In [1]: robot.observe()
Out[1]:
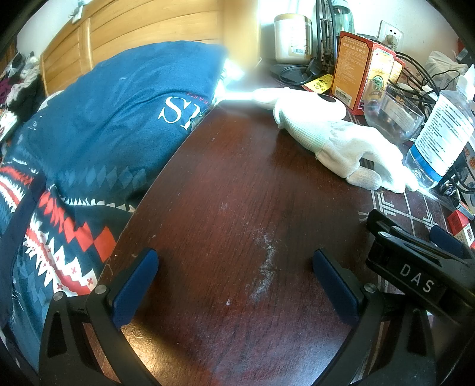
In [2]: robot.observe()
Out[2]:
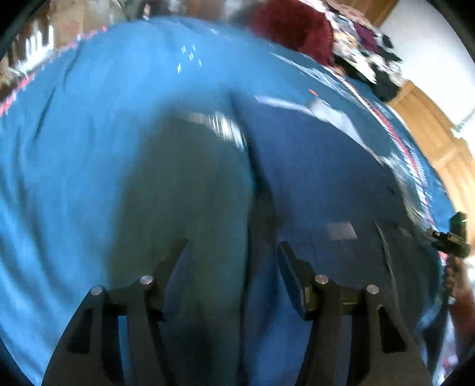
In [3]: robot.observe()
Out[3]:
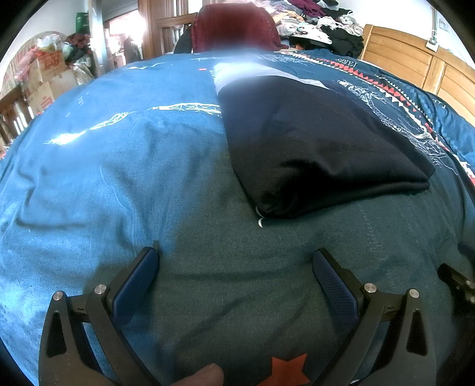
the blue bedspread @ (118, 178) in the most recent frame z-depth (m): 0.124
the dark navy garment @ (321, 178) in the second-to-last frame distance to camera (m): 0.252
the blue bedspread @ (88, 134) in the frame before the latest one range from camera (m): 0.145
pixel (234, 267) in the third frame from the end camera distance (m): 0.137
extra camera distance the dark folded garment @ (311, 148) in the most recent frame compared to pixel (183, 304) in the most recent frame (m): 0.028
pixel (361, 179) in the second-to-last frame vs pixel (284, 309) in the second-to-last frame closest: pixel (284, 309) in the second-to-last frame
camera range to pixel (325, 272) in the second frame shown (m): 0.177
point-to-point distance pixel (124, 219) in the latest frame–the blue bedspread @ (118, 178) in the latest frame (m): 0.042
